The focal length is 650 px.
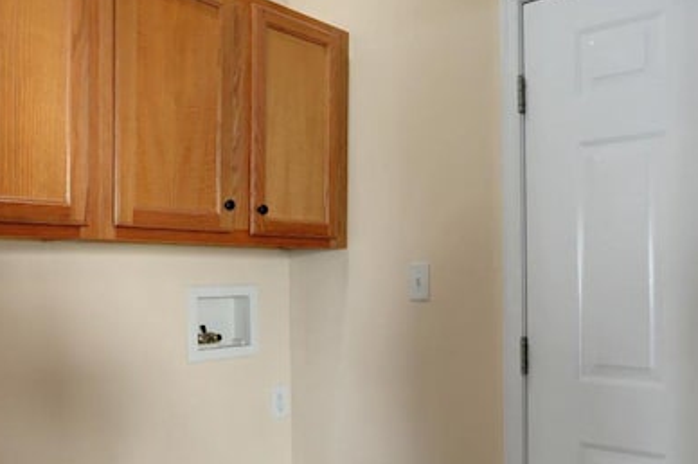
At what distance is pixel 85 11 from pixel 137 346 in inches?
38.8

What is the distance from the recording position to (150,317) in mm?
2181

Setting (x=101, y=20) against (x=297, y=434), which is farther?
(x=297, y=434)

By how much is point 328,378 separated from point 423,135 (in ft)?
3.16

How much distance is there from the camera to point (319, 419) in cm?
247

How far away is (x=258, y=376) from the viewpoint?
8.10 ft

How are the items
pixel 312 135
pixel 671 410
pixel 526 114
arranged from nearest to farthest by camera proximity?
pixel 671 410, pixel 526 114, pixel 312 135

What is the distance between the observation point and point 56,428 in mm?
1946

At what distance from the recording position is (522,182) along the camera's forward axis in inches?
75.0

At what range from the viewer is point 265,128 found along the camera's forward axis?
2.13m

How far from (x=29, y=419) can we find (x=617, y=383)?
163 cm

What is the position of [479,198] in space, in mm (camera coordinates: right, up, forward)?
(410, 103, 2026)

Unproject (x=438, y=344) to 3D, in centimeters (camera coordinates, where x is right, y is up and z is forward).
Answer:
(29, -37, 210)

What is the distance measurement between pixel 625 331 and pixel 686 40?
0.76 meters

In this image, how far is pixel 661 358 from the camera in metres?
1.61

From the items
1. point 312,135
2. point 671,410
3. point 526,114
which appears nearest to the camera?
point 671,410

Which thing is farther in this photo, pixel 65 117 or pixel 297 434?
pixel 297 434

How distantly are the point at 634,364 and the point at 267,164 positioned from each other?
4.11 feet

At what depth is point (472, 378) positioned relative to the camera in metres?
2.01

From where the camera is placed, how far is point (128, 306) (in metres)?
2.13

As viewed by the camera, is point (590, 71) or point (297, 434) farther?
point (297, 434)

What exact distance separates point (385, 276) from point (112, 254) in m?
0.87

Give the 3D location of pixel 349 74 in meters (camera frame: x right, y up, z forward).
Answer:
(0.01, 0.56, 2.43)
